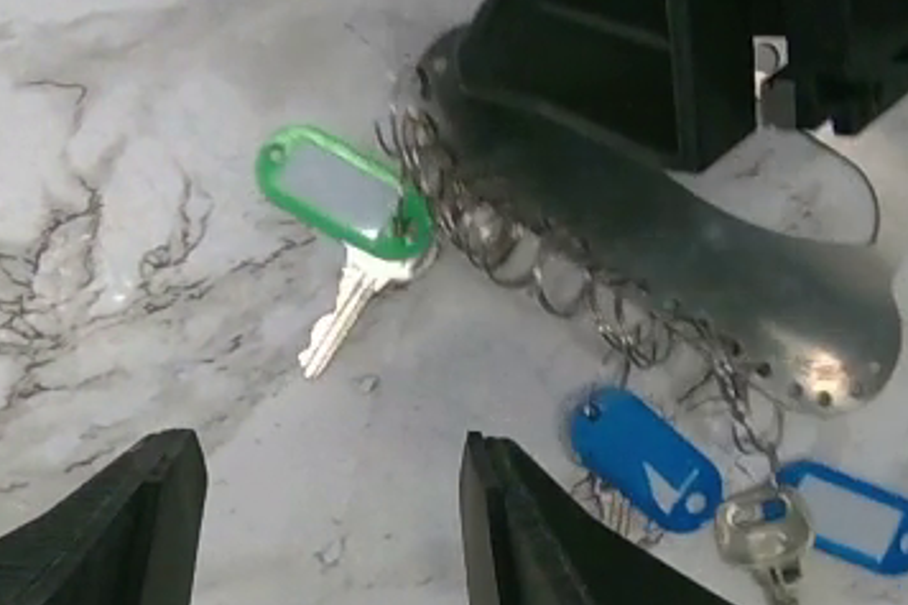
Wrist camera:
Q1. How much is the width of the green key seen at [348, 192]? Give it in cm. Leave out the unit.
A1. 2.3

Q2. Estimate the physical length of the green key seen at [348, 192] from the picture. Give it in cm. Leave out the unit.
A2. 5.0

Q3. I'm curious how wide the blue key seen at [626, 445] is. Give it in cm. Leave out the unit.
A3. 2.2

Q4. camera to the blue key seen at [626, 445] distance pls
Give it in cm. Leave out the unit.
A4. 26.2

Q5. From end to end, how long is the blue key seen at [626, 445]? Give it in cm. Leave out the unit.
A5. 4.7

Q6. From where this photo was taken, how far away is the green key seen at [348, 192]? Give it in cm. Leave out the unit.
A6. 26.0

